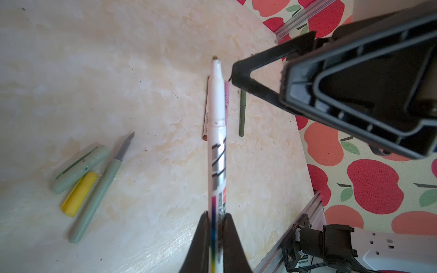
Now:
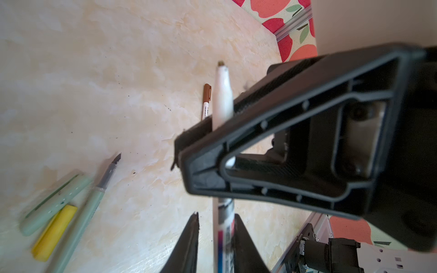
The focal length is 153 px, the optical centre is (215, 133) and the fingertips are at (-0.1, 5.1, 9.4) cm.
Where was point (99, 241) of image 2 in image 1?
[116, 207]
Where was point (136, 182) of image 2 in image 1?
[147, 159]
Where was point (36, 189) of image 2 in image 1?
[64, 156]
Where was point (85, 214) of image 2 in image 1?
[104, 181]
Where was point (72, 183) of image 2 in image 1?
[93, 153]
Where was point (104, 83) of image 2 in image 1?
[119, 68]
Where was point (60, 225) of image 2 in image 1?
[84, 188]
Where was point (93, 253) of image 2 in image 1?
[110, 216]
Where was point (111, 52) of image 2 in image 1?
[125, 40]
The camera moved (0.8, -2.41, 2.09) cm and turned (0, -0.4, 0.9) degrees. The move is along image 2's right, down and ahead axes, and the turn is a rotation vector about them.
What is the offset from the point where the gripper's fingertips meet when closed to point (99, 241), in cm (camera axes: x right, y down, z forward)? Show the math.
Same point in image 1: (116, 207)
Lens distortion: small
With the camera's turn undone = (116, 207) rotated by (0, 0.4, -0.9) degrees = (119, 208)
Disparity in y = 208 − 241 = -33 px
Pixels from centre = 208 − 133 = 75 px
Depth = (focal length × move down − pixels from centre × move ahead) / disparity = (153 × (-2.41) − 75 × 2.09) / (-33) = (-368.73 − 156.75) / (-33) = -525.48 / (-33) = 15.9 cm
Right of the camera ≈ -12.0 cm
Down from the camera ≈ 10.5 cm
From the fingertips = (right, down, depth) − fingertips = (-12.0, 10.5, 15.9) − (-0.1, 5.1, 9.4) = (-11.9, 5.4, 6.5) cm
Is that point where the fingertips would close? no
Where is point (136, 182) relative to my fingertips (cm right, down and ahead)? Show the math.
Same point in image 1: (147, 159)
Lens distortion: small
With the camera's turn undone = (147, 159) rotated by (0, 0.4, -0.9) degrees = (149, 160)
Disparity in y = 160 − 182 = -22 px
Pixels from centre = 160 − 133 = 27 px
Depth = (focal length × move down − pixels from centre × move ahead) / disparity = (153 × (-2.41) − 27 × 2.09) / (-22) = (-368.73 − 56.43) / (-22) = -425.16 / (-22) = 19.3 cm
Right of the camera ≈ -10.0 cm
Down from the camera ≈ 5.9 cm
From the fingertips = (right, down, depth) − fingertips = (-10.0, 5.9, 19.3) − (-0.1, 5.1, 9.4) = (-9.9, 0.8, 9.9) cm
Is that point where the fingertips would close? no
